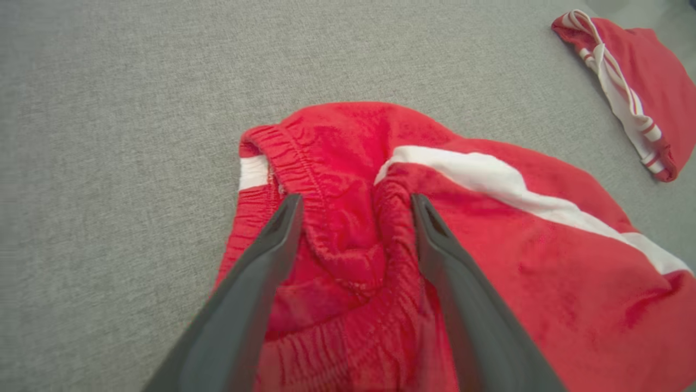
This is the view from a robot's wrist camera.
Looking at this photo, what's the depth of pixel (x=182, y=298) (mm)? Close to 112 millimetres.
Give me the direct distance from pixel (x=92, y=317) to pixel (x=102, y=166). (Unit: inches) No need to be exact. roughly 3 inches
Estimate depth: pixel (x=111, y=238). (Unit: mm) Pixel (x=111, y=238) sits about 113 millimetres away.
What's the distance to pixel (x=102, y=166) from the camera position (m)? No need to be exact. About 0.12 metres.
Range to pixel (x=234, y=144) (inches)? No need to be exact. I'd say 6 inches.
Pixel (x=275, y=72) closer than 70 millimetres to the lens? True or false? false
